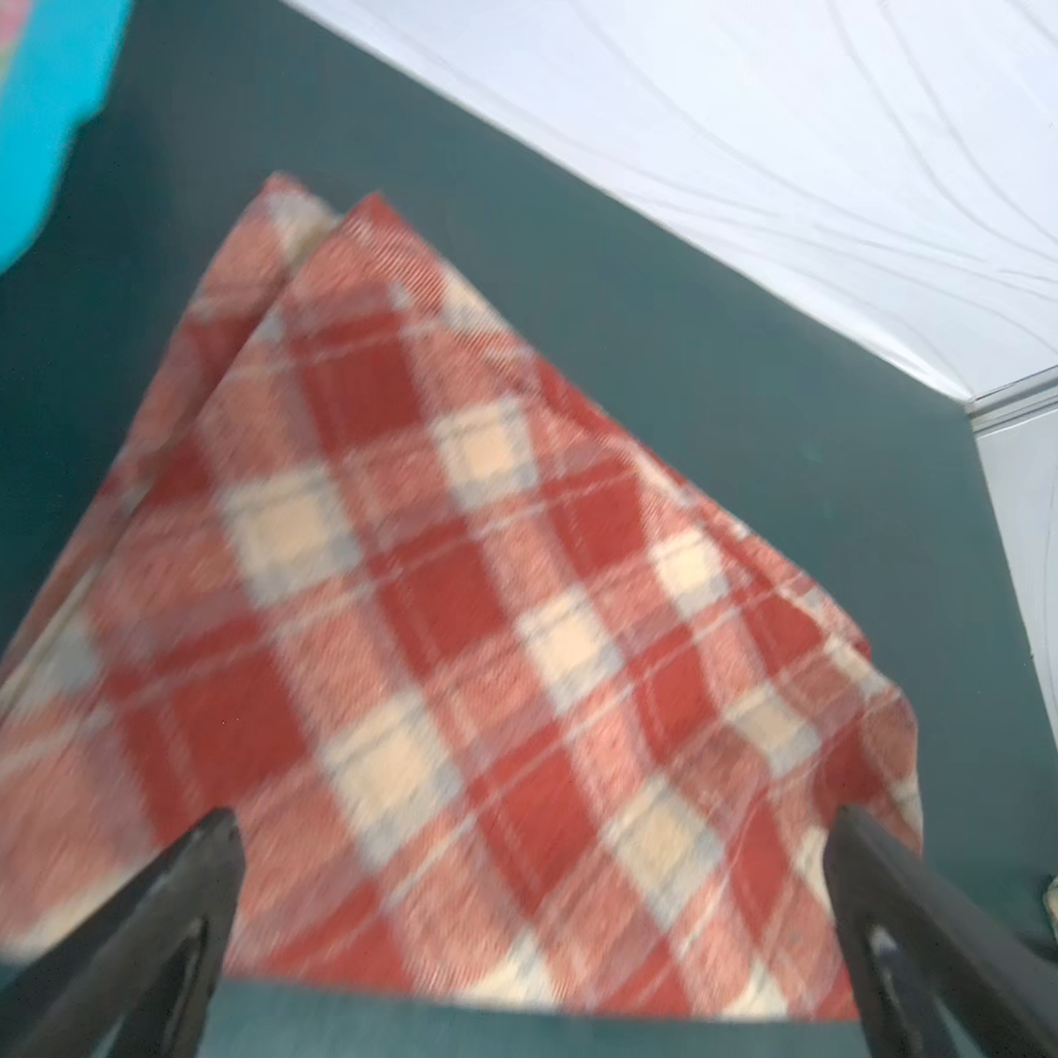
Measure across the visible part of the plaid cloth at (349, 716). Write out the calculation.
Real span ~ 33.6 cm
Opposite edges: (108, 553), (791, 1016)
Apparent span = sqrt((791 - 108)**2 + (1016 - 553)**2) = 825 px
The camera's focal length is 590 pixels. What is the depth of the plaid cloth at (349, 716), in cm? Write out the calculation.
Depth = focal length * real span / apparent span = 590 * 33.6 / 825 = 24.0 cm
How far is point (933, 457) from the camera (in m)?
0.561
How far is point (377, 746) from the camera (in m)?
0.218
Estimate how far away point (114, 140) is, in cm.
24.4
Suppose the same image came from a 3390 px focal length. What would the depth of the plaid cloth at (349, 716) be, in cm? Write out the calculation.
Depth = focal length * real span / apparent span = 3390 * 33.6 / 825 = 138.1 cm
